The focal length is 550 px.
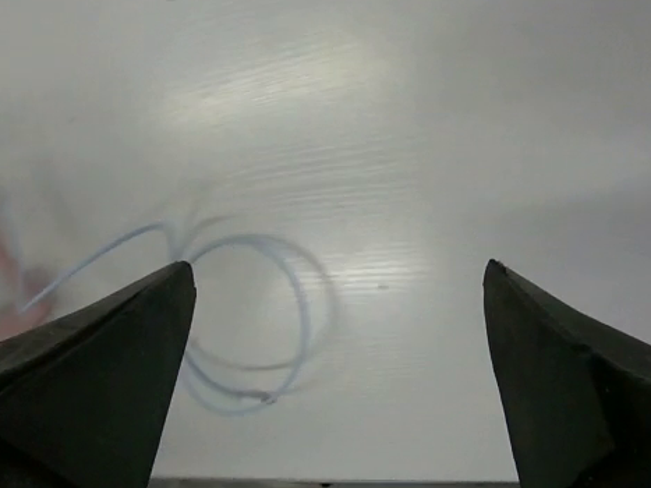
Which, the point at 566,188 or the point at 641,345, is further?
the point at 566,188

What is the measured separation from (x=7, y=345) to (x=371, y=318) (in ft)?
0.893

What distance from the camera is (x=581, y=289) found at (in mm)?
308

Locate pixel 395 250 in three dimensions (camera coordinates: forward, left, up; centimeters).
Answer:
(33.8, -4.3, -0.4)

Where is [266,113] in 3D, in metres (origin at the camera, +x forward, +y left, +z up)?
(0.343, 0.037, 0.082)

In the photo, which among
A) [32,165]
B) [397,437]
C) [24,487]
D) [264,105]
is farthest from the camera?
[32,165]

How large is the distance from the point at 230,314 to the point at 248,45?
0.179 meters

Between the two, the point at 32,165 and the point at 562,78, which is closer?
the point at 562,78

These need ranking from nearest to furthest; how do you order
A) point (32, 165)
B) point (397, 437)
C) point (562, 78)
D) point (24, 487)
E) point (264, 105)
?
point (24, 487) → point (562, 78) → point (264, 105) → point (397, 437) → point (32, 165)

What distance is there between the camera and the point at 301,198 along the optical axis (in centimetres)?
34.9

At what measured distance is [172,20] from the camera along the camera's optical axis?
1.142ft

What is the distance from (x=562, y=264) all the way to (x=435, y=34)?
0.491 ft

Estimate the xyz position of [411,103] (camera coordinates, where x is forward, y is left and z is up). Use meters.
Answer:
(0.313, -0.050, 0.082)

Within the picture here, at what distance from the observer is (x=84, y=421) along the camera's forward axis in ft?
0.320

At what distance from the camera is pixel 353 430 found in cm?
37.7

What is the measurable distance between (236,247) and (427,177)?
0.449 feet

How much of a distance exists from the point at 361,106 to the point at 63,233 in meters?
0.246

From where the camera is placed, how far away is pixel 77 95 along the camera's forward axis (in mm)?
384

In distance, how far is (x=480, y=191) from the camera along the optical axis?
0.313 m

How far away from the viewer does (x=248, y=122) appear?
348mm

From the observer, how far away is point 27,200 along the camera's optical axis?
0.420 meters

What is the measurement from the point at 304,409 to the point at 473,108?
229 millimetres

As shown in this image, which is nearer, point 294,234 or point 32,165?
point 294,234
